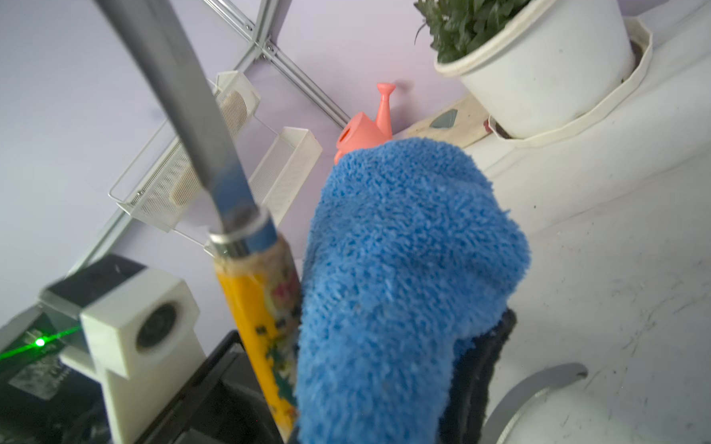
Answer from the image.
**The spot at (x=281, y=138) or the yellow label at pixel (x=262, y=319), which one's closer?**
yellow label at pixel (x=262, y=319)

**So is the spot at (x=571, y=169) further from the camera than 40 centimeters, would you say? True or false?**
false

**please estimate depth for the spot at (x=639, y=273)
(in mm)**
191

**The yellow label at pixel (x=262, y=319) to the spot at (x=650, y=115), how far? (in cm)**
35.8

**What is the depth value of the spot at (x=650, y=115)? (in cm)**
23.9

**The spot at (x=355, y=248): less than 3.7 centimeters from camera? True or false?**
false

